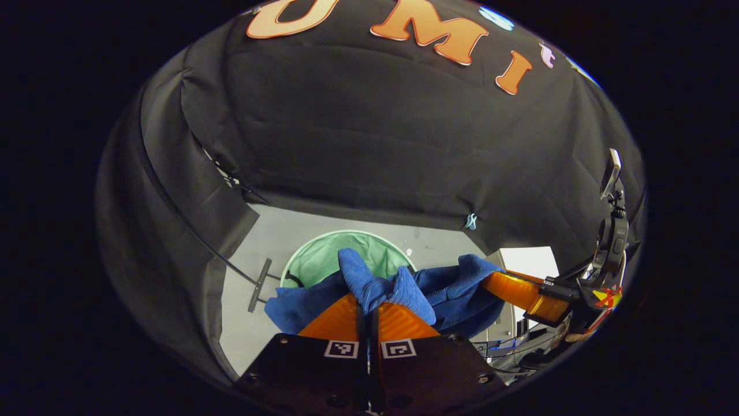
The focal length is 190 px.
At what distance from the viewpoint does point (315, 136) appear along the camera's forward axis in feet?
2.002

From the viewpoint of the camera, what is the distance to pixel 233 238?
0.763 metres

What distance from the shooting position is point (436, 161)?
72.4 cm

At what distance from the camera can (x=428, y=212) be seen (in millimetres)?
1061

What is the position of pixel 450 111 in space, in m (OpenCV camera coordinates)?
(0.290, -0.398, 0.523)

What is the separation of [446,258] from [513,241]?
1.881ft

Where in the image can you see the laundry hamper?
(324, 253)

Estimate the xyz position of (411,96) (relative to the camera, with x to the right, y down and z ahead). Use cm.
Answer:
(14.2, -43.5, 49.8)

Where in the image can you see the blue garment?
[403, 285]

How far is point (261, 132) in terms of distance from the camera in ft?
1.833

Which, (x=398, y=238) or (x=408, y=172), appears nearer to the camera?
(x=408, y=172)

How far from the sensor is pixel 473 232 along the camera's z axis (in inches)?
46.25

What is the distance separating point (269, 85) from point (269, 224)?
0.784 metres

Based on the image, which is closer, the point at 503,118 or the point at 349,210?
the point at 503,118

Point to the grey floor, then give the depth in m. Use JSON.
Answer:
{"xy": [299, 229], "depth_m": 0.945}

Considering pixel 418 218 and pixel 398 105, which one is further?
pixel 418 218

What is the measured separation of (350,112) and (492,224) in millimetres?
1114

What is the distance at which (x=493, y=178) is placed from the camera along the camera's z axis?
0.737 meters

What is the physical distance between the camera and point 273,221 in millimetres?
925

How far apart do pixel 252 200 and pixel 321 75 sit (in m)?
0.816
